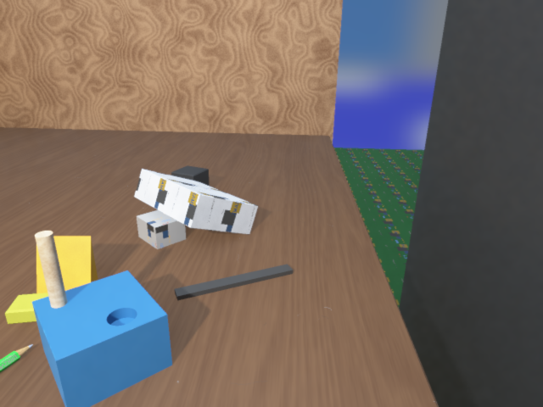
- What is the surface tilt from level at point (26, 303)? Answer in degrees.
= 0
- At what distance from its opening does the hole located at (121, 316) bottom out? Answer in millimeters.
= 9
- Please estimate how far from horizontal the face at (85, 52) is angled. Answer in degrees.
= 90
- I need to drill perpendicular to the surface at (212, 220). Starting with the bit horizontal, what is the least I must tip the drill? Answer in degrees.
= 0
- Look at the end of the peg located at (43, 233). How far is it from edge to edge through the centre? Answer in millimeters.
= 11
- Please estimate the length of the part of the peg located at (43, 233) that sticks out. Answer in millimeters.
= 55
